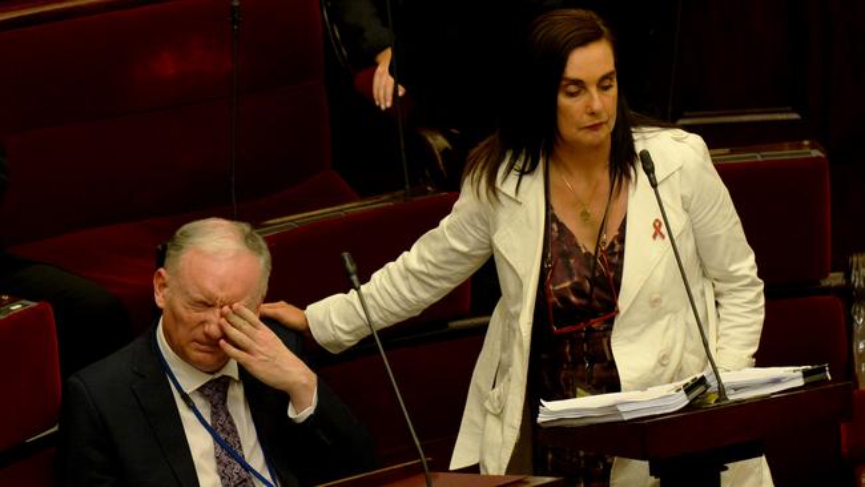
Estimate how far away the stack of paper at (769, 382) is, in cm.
1732.7
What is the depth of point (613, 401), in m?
17.293
